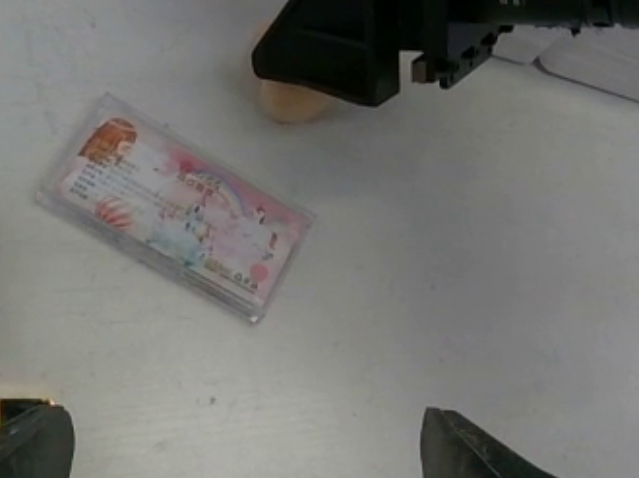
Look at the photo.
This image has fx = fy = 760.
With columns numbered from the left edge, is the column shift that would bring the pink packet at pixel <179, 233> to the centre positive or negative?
positive
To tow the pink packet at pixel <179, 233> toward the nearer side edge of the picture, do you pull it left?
yes
